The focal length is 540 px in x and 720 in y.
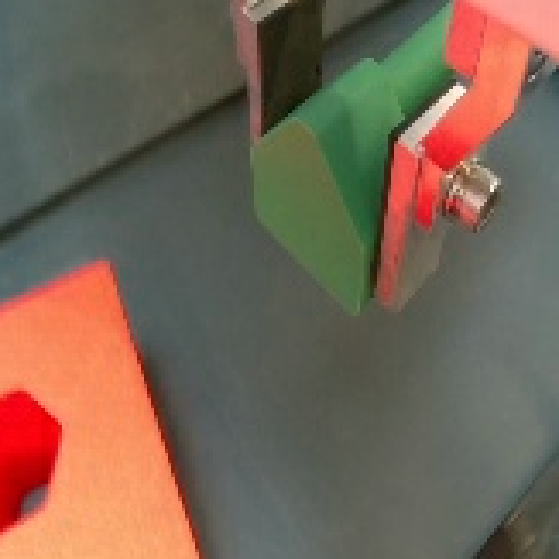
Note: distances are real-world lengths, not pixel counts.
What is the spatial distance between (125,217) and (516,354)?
186 millimetres

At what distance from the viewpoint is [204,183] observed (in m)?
0.274

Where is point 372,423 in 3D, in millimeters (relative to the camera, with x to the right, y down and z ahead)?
(37, 44, 213)

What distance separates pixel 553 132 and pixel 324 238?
0.216 meters

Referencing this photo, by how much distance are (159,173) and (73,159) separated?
0.132ft

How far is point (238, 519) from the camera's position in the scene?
7.71 inches

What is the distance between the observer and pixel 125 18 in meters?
0.267

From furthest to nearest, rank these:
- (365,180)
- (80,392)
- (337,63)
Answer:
1. (337,63)
2. (80,392)
3. (365,180)

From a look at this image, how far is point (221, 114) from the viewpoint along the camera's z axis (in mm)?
297

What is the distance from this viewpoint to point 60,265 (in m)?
0.250

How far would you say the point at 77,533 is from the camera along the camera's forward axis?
145 mm

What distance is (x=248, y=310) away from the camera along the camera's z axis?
239 mm

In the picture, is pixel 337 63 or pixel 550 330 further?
pixel 337 63

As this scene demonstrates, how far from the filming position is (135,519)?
0.147m

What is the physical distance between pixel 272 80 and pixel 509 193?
0.584 feet

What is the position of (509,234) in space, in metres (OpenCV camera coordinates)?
(0.112, -0.016, 0.258)

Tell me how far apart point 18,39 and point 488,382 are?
0.770 feet

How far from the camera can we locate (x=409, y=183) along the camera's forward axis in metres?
0.109

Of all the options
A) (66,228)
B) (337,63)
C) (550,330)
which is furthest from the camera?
(337,63)

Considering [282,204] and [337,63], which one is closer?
[282,204]

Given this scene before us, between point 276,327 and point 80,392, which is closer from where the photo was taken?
point 80,392

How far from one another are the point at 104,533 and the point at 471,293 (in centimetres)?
17.3

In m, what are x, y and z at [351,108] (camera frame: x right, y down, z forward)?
(0.017, -0.030, 0.126)
